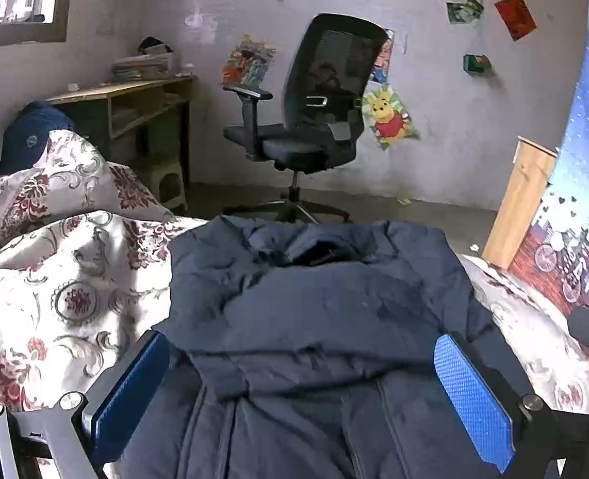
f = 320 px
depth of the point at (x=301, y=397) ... 31 centimeters.
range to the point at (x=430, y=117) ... 184 centimeters.
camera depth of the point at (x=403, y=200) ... 211 centimeters.
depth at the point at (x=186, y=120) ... 177 centimeters.
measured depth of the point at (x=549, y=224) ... 88 centimeters.
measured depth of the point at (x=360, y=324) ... 34 centimeters.
